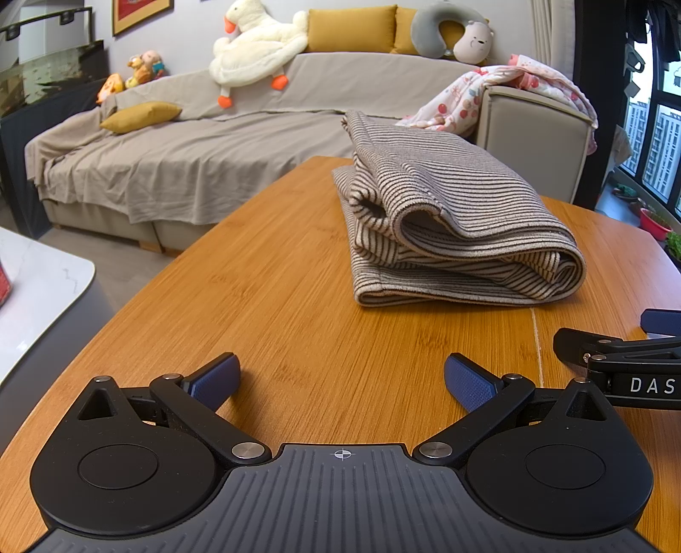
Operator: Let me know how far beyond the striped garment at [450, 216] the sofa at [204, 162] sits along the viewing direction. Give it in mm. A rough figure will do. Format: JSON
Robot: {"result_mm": 647}
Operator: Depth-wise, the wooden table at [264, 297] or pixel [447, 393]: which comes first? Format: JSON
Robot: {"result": "pixel [447, 393]"}
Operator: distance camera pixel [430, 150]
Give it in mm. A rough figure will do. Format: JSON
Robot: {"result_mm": 236}
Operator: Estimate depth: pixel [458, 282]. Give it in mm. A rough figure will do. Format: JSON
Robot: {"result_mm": 196}
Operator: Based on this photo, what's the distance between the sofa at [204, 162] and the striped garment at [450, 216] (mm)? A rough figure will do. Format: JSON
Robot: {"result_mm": 842}
